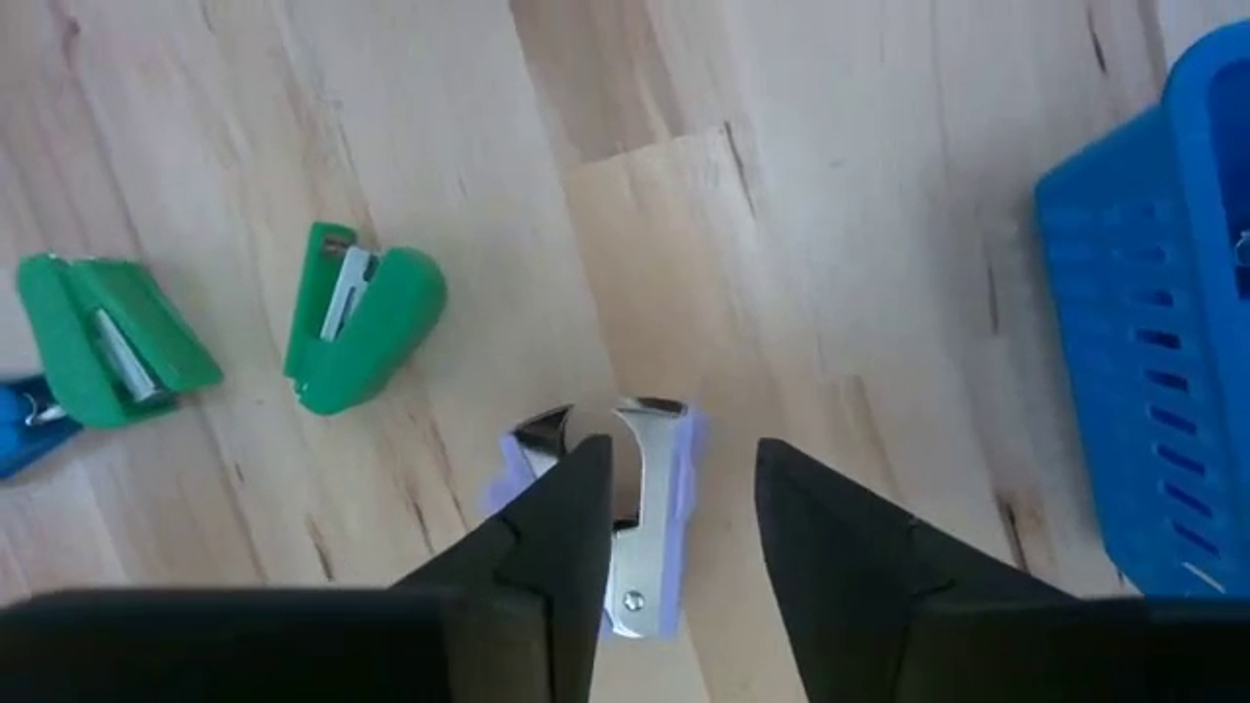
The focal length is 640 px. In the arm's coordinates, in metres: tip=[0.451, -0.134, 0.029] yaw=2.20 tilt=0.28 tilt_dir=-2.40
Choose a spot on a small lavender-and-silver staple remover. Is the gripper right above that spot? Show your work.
Small lavender-and-silver staple remover: pixel (635, 512)
Going straight down, the gripper lands at: (680, 430)
Offset right in the picture ≈ -0.010 m
Offset up in the picture ≈ -0.020 m
Picture right, in the arm's axes = (cos(yaw), sin(yaw)) = (cos(2.20), sin(2.20)) = (-0.589, 0.808)
Picture up, in the arm's axes = (-sin(yaw), cos(yaw)) = (-0.808, -0.589)
Move = offset right × picture right + offset up × picture up = -0.010 × (-0.589, 0.808) + (-0.020) × (-0.808, -0.589) = (0.022, 0.004) m
Goal = tip + move = (0.451, -0.134) + (0.022, 0.004) = (0.473, -0.130) m
Distance to move = √(0.022² + 0.004²) = 0.022 m
Lined up (within 0.02 m)? 0.022 ≥ 0.02, so no
